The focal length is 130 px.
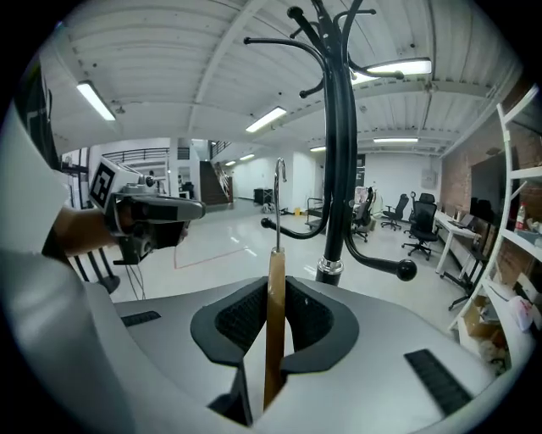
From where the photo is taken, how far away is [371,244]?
229.5 cm

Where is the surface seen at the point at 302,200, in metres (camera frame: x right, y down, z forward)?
(1.025, -0.582, 4.921)

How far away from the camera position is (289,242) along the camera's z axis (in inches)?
99.29

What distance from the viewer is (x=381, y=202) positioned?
2.160 metres

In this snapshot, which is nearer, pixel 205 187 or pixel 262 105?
pixel 262 105

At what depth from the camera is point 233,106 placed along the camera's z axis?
7.088ft

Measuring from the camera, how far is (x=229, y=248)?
2.272 meters

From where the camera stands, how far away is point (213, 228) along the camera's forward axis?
3.302m

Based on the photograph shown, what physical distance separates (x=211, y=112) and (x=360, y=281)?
4189mm

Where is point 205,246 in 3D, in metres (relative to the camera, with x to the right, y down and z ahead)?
(-1.411, 0.613, 2.301)

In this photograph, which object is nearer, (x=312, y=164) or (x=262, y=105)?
(x=262, y=105)

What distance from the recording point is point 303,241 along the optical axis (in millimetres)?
2589

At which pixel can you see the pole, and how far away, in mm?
(336, 169), 186 mm

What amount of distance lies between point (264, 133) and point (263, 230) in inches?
112.13

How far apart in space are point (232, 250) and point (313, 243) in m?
1.561

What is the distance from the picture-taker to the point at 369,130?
2822 mm

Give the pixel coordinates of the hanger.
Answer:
[275,322]

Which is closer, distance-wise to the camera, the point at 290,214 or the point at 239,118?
the point at 239,118

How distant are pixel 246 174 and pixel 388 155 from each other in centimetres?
615.8
